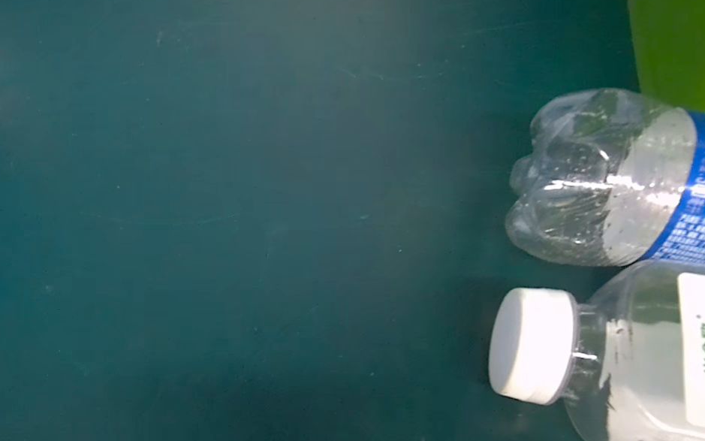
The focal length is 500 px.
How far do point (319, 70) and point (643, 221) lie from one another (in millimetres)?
174

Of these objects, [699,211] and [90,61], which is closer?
[699,211]

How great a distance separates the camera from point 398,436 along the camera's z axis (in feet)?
0.649

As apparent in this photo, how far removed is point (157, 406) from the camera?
0.197m

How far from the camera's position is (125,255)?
23.4 centimetres

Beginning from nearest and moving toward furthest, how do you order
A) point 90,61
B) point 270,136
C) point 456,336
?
point 456,336, point 270,136, point 90,61

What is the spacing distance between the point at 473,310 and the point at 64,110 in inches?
9.43

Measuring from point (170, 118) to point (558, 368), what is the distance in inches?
8.67

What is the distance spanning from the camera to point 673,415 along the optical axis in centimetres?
17.0

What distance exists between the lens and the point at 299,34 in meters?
0.311

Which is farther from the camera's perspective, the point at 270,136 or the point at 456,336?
the point at 270,136

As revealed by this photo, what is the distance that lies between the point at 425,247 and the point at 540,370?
0.079 m

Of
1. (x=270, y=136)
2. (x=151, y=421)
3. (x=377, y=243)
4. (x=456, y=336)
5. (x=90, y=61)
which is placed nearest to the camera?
(x=151, y=421)

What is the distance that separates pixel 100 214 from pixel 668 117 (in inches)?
9.53

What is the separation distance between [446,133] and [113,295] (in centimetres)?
18.1

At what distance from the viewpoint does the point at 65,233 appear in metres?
0.239

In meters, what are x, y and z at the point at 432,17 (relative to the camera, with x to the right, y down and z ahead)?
(0.040, -0.101, 0.320)

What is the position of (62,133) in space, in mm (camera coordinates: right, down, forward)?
(-160, -44, 271)

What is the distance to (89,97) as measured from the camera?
28.4 centimetres

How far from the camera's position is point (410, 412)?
0.668 feet

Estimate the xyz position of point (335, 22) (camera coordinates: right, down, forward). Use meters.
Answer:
(-0.014, -0.102, 0.317)

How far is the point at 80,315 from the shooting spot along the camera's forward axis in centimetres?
21.7

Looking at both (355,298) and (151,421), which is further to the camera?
(355,298)
